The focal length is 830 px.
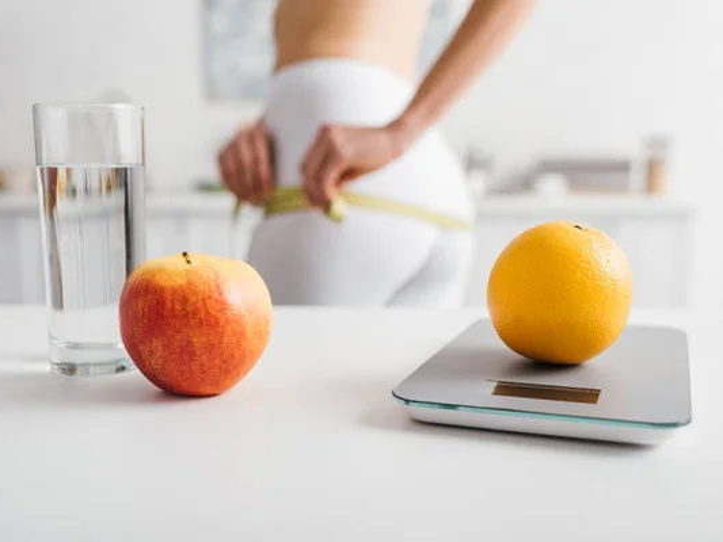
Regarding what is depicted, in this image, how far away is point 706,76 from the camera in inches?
131

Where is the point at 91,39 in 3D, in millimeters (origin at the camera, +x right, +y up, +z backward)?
(-1116, 956, -3438)

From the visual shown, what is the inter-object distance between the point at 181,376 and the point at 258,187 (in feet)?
2.21

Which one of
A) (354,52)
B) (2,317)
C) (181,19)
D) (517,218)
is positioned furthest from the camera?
(181,19)

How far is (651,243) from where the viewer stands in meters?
2.87

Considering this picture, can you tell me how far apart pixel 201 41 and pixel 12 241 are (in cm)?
114

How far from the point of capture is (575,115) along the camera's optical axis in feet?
11.1

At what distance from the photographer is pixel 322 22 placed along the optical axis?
1114 millimetres

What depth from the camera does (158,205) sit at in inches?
112

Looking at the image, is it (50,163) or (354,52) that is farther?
(354,52)

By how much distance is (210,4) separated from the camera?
3.41 m

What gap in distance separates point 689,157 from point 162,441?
3.32 meters

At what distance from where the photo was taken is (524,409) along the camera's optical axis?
0.41 metres

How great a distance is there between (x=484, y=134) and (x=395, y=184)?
2397mm

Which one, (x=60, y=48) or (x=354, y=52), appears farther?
(x=60, y=48)

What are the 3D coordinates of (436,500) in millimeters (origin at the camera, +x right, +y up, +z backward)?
(32, -97, -350)

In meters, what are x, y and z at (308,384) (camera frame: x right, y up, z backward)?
(-0.03, -0.07, -0.55)

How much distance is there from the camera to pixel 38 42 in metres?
3.46

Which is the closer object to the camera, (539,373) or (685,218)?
(539,373)

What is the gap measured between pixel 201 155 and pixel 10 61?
877mm

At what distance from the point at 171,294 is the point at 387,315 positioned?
37 cm

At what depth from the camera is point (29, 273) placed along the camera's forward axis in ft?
9.56

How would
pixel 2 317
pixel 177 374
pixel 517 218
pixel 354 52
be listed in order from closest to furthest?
pixel 177 374
pixel 2 317
pixel 354 52
pixel 517 218
